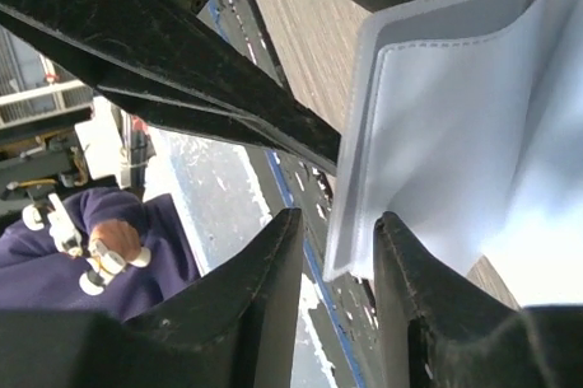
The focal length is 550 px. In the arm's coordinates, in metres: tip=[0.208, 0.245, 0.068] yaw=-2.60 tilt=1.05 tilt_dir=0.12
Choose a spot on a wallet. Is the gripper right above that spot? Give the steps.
Wallet: at (575, 143)
Where the gripper would land: (334, 223)
Gap right in the image ~ 0.034 m
Gap up in the image ~ 0.025 m
Image right, in the arm's axes = (cos(yaw), sin(yaw)) = (cos(-2.60), sin(-2.60)) = (-0.857, -0.516)
Image up, in the arm's axes = (-sin(yaw), cos(yaw)) = (0.516, -0.857)
Move = gap right * image right + gap up * image up = 0.034 * (-0.857, -0.516) + 0.025 * (0.516, -0.857) = (-0.016, -0.039) m
Target = tip + move = (0.208, 0.245) + (-0.016, -0.039) = (0.192, 0.206) m
Distance to move = sqrt((-0.016)**2 + (-0.039)**2) = 0.042 m
Lined up (within 0.02 m)? 0.042 >= 0.02, so no
